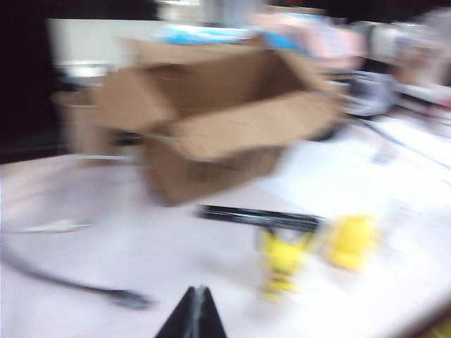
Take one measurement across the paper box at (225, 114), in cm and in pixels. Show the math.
Physical size ≈ 20.9 cm
Edge pixels: (171, 45), (269, 172)
Size in the image = √((269 - 171)² + (172 - 45)²) = 160 px
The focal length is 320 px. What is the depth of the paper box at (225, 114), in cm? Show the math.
Distance = focal length · physical size / size in the image = 320 · 20.9 / 160 = 41.8 cm
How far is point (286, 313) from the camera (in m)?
0.265
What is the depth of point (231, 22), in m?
0.596
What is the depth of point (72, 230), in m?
0.333
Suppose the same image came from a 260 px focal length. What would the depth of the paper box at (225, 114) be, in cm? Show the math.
Distance = focal length · physical size / size in the image = 260 · 20.9 / 160 = 34.0 cm
